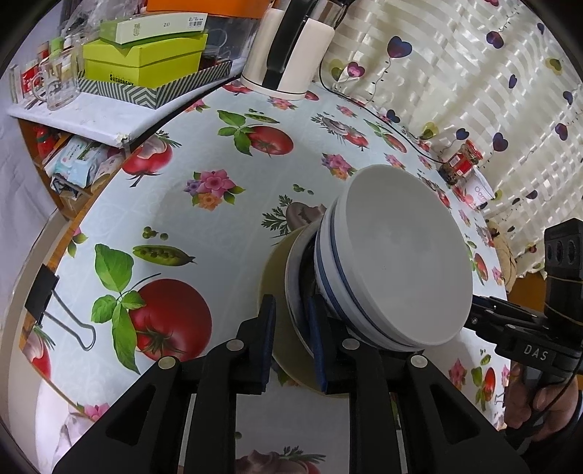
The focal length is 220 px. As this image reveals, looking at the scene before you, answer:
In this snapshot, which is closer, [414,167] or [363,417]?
[363,417]

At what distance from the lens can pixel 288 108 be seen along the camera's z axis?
0.346 metres

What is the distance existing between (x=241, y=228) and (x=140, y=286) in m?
0.103

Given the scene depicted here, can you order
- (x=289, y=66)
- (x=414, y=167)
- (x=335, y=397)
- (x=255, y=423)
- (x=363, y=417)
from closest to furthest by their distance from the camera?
(x=363, y=417) → (x=255, y=423) → (x=335, y=397) → (x=289, y=66) → (x=414, y=167)

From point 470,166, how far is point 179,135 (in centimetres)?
63.7

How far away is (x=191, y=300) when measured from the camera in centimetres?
15.7

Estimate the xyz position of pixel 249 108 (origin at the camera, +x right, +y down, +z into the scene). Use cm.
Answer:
(-6.5, -21.8, 30.8)

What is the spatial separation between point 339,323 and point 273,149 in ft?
0.799

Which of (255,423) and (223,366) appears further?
(255,423)

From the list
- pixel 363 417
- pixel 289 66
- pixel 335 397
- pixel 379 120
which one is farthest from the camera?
pixel 379 120

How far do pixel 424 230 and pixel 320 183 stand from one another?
6.26 inches

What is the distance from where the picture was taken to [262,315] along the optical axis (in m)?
0.098

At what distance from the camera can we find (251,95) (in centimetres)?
33.7

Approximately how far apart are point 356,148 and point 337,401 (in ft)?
1.211

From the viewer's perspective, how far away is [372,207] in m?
0.120

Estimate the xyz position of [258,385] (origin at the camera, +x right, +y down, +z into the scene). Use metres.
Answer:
(-0.010, 0.048, 0.065)

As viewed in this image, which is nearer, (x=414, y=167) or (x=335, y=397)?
(x=335, y=397)

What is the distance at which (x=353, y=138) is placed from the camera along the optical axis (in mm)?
373

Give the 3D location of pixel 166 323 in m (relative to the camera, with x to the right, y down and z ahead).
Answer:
(-0.092, 0.059, 0.142)

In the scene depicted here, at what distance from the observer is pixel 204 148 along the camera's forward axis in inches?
9.24

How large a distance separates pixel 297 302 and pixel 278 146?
0.228m

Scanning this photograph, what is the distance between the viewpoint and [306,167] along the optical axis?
0.275m

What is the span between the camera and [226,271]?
178mm
